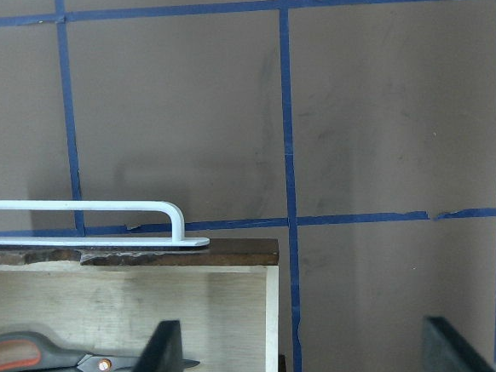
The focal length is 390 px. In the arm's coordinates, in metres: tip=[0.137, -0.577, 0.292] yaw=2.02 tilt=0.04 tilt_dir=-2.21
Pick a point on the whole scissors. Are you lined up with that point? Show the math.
Whole scissors: at (30, 360)
Where the gripper would land: (286, 218)
Error right in the picture ≈ -0.226 m
Error up in the picture ≈ -0.102 m
Picture right, in the arm's axes = (cos(yaw), sin(yaw)) = (cos(2.02), sin(2.02)) = (-0.434, 0.901)
Picture up, in the arm's axes = (-sin(yaw), cos(yaw)) = (-0.901, -0.434)
Move = error right * picture right + error up * picture up = -0.226 * (-0.434, 0.901) + (-0.102) * (-0.901, -0.434) = (0.190, -0.159) m
New position = tip + move = (0.137, -0.577) + (0.190, -0.159) = (0.327, -0.736) m
Distance to move = sqrt(0.190^2 + (-0.159)^2) = 0.248 m
Lined up (within 0.02 m)? 0.248 >= 0.02, so no
